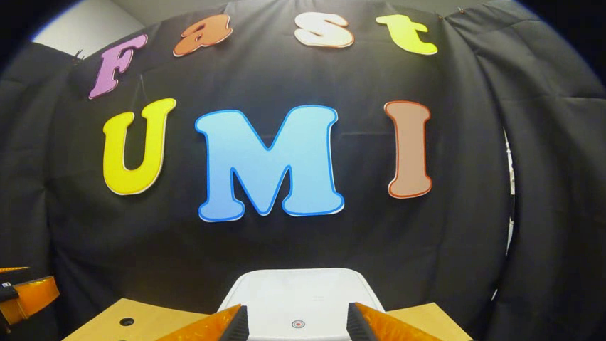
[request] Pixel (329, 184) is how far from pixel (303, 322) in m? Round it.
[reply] About 0.37 metres.
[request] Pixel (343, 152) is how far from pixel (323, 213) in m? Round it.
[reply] About 0.17 metres.
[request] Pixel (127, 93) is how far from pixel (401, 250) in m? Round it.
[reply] About 1.01 metres.
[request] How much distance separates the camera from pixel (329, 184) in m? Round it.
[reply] About 0.52 metres.
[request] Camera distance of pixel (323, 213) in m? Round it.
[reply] 0.51 metres, roughly.
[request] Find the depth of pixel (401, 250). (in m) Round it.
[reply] Somewhere near 0.53 metres.
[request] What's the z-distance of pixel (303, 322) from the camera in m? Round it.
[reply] It's 0.18 metres away.
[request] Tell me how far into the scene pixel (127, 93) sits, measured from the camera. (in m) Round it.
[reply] It's about 0.55 metres away.
